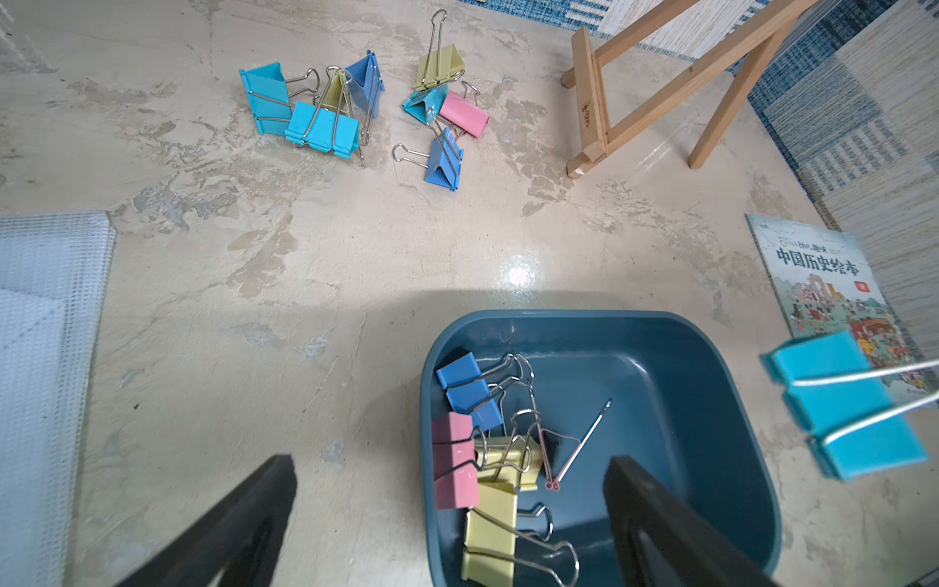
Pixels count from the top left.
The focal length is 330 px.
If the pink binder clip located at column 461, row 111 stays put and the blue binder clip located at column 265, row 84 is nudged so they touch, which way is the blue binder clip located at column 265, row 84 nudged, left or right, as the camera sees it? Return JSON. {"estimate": "right"}
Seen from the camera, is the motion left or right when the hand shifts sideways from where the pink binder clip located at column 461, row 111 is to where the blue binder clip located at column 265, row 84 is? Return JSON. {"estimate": "left"}
